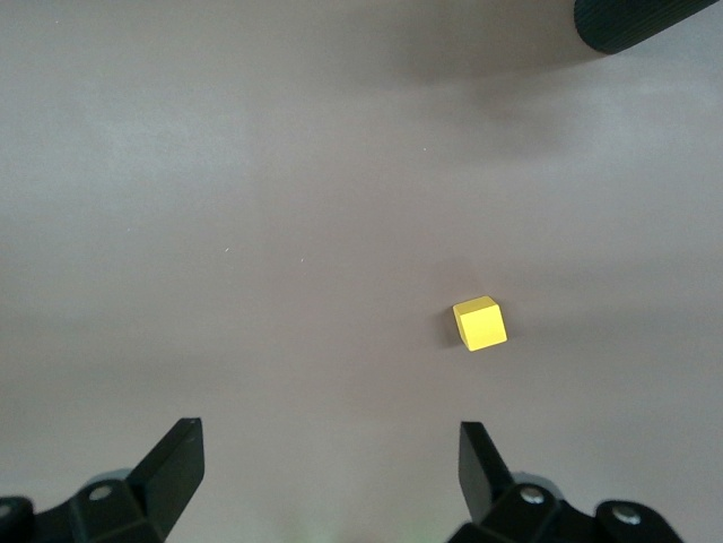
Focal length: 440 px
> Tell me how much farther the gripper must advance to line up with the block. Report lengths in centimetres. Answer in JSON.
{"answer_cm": 37.5}
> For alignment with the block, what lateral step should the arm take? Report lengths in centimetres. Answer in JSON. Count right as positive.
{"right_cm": 15.8}
